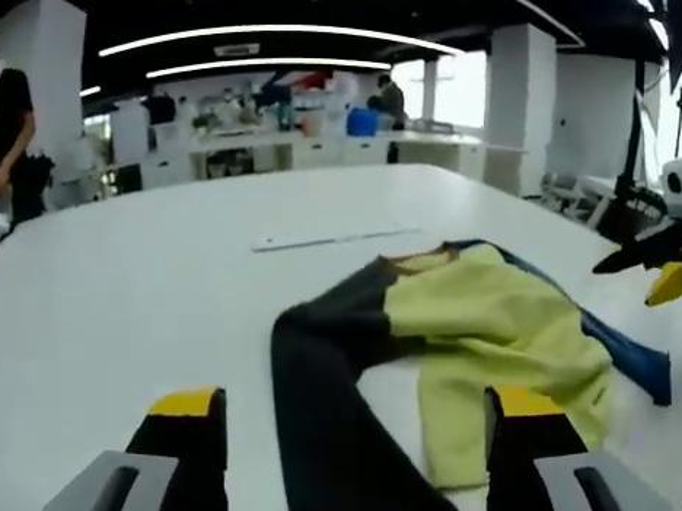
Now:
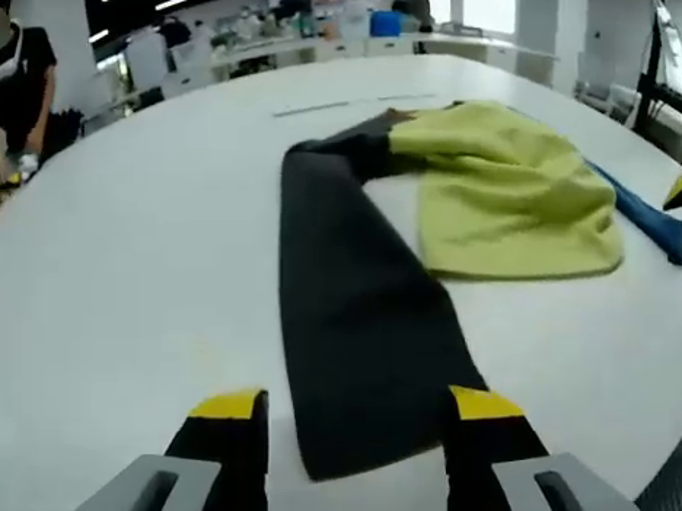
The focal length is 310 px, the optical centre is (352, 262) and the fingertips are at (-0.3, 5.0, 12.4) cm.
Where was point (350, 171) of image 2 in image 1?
[347, 363]
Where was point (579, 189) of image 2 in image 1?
[580, 369]
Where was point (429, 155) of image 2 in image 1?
[429, 337]
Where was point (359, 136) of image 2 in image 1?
[357, 316]
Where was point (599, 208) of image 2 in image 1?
[596, 380]
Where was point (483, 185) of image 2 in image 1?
[486, 374]
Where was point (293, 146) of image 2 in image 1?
[283, 314]
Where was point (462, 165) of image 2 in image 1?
[463, 347]
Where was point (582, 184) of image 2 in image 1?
[584, 363]
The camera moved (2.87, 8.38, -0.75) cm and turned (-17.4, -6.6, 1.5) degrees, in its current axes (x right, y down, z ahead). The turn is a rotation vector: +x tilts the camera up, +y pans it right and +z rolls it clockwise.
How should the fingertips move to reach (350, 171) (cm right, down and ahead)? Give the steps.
In image 1: (347, 363)
Lens distortion: too large to triangulate
Depth ≈ 25.9 cm
Right of the camera ≈ -0.2 cm
Down from the camera ≈ -7.8 cm
Offset = (right, down, depth) - fingertips = (-0.2, -7.8, 25.9) - (-0.3, 5.0, 12.4) = (0.1, -12.8, 13.5) cm
Between the fingers? no
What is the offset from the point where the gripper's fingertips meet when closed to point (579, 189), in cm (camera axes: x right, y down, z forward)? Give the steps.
In image 1: (580, 369)
Lens distortion: too large to triangulate
Depth ≈ 19.1 cm
Right of the camera ≈ 17.8 cm
Down from the camera ≈ -5.7 cm
Offset = (right, down, depth) - fingertips = (17.8, -5.7, 19.1) - (-0.3, 5.0, 12.4) = (18.1, -10.7, 6.7) cm
Between the fingers? no
